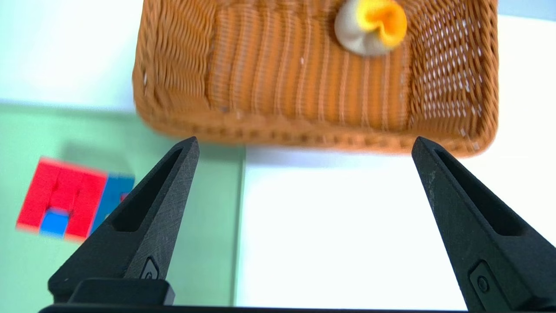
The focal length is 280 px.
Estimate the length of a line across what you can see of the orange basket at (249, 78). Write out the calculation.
Actual size ≈ 29.5 cm
Opposite edges: (132, 78), (497, 78)
Size in the image = 497 − 132 = 365 px
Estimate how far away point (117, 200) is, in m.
0.251
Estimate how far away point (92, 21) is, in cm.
30.6
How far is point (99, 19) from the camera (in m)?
0.307
